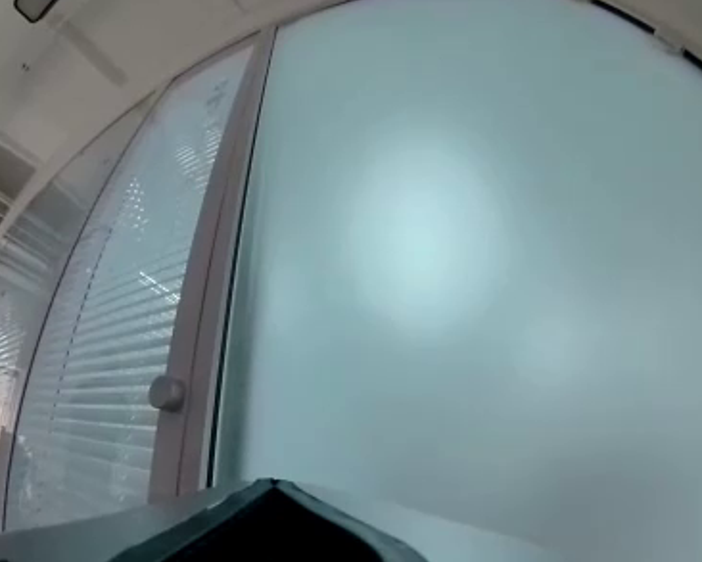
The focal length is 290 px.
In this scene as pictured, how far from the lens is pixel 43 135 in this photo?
1.729 m

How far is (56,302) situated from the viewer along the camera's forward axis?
37.5 cm

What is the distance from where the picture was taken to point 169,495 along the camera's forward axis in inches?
6.53

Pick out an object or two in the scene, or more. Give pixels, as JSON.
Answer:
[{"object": "pale door", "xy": [536, 267]}]

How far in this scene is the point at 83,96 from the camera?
1665 mm

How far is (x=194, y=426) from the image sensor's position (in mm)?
199

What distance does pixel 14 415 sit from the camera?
254 mm

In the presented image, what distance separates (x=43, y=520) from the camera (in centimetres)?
15.8

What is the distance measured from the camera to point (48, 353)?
1.018 feet
